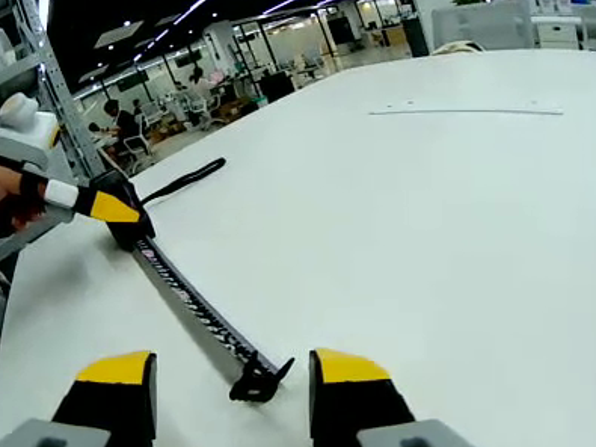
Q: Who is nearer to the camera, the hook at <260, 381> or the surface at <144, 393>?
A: The surface at <144, 393> sits closer.
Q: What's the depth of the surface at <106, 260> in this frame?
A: Its depth is about 30.7 centimetres.
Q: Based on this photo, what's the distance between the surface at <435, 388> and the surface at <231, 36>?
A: Estimated: 593.4 centimetres.
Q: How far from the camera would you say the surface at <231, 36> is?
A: That's 487.6 centimetres.
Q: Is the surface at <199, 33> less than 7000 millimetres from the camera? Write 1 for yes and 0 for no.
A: 1
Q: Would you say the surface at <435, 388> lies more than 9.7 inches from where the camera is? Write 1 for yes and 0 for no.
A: 0
